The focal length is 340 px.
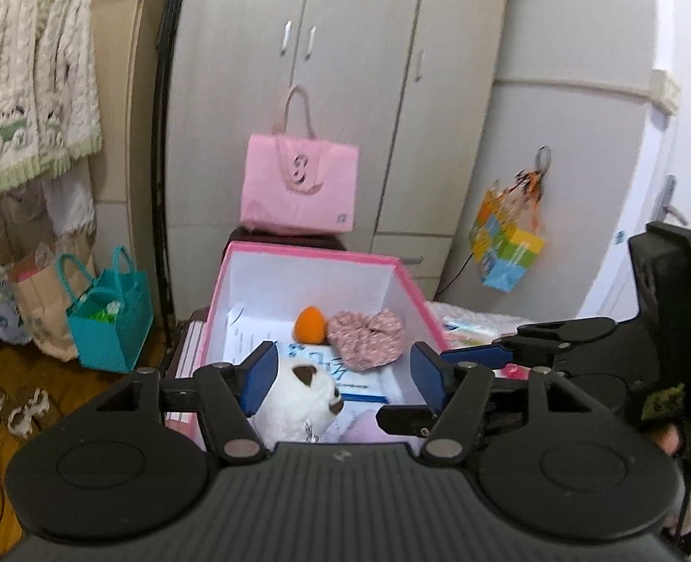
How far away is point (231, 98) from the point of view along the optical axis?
846 mm

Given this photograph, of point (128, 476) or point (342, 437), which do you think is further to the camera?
point (342, 437)

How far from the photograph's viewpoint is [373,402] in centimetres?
34.5

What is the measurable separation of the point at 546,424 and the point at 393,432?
5.33 inches

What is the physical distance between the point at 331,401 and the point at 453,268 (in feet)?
3.973

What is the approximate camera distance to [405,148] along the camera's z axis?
107.9cm

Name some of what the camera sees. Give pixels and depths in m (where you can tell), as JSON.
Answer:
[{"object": "pink floral scrunchie", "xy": [366, 337], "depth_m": 0.365}, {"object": "orange egg-shaped sponge", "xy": [310, 325], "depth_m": 0.393}, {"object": "teal bag", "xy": [111, 316]}, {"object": "pink tote bag", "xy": [300, 186], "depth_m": 0.928}]

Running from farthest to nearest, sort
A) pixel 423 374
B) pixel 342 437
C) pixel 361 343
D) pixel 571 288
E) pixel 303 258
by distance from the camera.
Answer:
1. pixel 571 288
2. pixel 303 258
3. pixel 361 343
4. pixel 342 437
5. pixel 423 374

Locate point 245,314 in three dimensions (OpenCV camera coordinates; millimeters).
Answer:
(-128, 44, 428)

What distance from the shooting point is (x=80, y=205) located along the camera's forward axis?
0.885m

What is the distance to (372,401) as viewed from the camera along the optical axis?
345mm

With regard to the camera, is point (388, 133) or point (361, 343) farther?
point (388, 133)

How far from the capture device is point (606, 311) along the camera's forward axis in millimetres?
747

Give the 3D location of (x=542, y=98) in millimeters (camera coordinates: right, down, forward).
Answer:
(625, -565, 843)

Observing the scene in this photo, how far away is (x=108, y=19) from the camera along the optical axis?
0.646 meters

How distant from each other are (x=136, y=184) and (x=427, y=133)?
1.031 metres

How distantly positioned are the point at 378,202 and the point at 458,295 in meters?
0.510

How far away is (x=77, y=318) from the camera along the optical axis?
28.45 inches
